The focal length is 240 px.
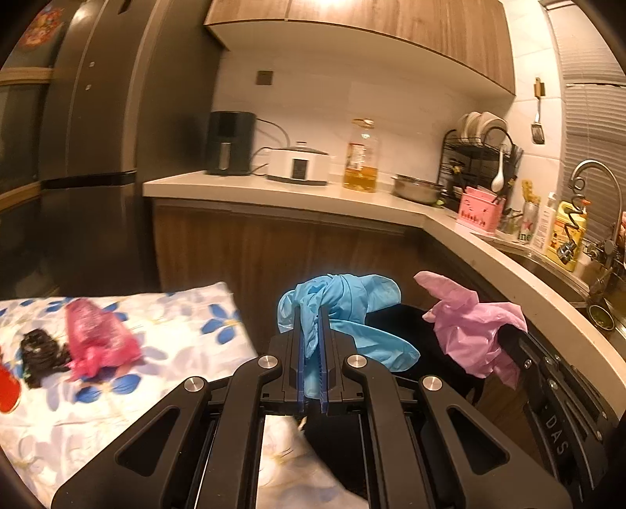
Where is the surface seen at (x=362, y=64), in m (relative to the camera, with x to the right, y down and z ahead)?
(0.276, -1.031, 0.982)

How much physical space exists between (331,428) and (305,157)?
2.919 feet

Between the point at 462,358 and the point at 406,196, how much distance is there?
1.046 m

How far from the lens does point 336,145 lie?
1.160m

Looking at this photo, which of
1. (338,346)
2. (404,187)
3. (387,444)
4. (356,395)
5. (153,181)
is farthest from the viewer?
(404,187)

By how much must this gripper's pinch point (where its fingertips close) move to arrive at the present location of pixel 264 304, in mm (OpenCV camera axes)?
(-174, 146, 745)

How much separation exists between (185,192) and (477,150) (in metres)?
1.279

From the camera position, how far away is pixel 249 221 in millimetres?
755

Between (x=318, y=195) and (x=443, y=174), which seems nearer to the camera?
(x=318, y=195)

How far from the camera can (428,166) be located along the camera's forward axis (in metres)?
1.196

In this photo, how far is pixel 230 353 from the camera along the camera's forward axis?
1.043 ft

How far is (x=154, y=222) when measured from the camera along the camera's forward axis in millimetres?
750

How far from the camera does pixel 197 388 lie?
2.43 inches

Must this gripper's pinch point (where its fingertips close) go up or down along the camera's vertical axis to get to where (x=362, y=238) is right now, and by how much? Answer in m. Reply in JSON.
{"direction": "up", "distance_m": 0.092}

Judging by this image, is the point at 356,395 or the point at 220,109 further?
the point at 220,109

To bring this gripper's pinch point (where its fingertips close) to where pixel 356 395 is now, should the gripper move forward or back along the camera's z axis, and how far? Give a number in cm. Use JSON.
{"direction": "back", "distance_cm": 6.5}

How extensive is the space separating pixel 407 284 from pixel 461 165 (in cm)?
77.1

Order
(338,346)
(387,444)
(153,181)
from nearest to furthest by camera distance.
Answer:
(387,444) < (338,346) < (153,181)

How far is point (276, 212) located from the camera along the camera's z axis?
2.448 feet

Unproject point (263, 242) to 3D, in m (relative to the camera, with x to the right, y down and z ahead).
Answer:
(-0.158, -0.046, 0.783)

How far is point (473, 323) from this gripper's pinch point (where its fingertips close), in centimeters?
11.0

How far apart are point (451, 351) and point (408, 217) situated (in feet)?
2.149

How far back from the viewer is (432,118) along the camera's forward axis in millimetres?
1082

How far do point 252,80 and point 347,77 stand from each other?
1.652 ft

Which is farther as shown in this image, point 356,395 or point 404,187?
point 404,187

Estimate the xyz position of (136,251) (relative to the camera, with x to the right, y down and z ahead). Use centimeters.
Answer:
(-62.1, -1.7, 69.6)

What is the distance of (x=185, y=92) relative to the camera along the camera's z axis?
751 mm
